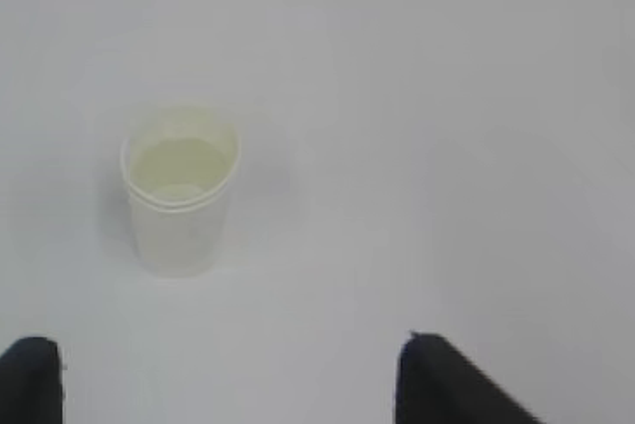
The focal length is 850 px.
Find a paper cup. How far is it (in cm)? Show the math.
Location: (181, 159)
Edge pixels: (180, 108), (180, 275)
Size in pixels = 275 - 108 = 167 px
Physical size ≈ 10.1 cm
Distance from the camera = focal length × physical size / size in pixels = 850 × 10.1 / 167 = 51.4 cm
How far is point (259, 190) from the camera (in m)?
0.574
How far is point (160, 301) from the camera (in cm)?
51.4
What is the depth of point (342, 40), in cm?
67.7
